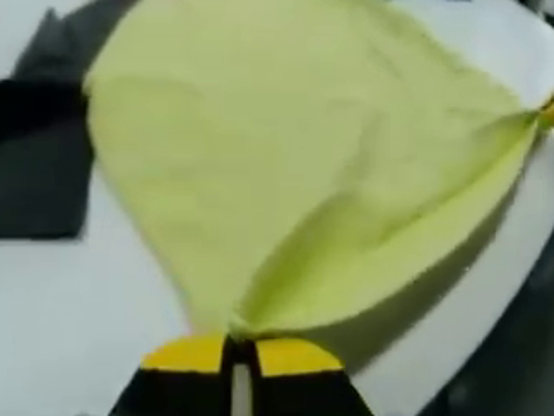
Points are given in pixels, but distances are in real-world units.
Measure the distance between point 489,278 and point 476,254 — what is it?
0.018 meters

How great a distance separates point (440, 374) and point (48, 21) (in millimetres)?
385

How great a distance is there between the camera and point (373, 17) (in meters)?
0.342

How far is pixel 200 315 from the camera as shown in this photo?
0.158 meters

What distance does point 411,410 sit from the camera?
0.476ft

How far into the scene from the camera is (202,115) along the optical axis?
228 millimetres

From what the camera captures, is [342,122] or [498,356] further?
[342,122]

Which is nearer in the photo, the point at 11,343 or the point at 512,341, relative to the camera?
the point at 11,343

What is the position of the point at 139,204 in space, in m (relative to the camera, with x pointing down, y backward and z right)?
(-0.001, -0.186, -0.074)

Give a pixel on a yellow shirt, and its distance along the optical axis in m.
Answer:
[289, 120], 0.234 m

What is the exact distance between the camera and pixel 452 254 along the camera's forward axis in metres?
0.199

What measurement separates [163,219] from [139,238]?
0.053 feet

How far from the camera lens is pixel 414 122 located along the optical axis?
0.827 feet

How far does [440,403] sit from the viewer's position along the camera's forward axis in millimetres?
145

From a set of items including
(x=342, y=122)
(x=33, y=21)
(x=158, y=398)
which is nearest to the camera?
(x=158, y=398)

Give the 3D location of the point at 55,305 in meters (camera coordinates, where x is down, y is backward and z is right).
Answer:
(0.050, -0.148, -0.105)

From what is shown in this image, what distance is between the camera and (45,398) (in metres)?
0.123

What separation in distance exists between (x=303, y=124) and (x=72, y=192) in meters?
0.150
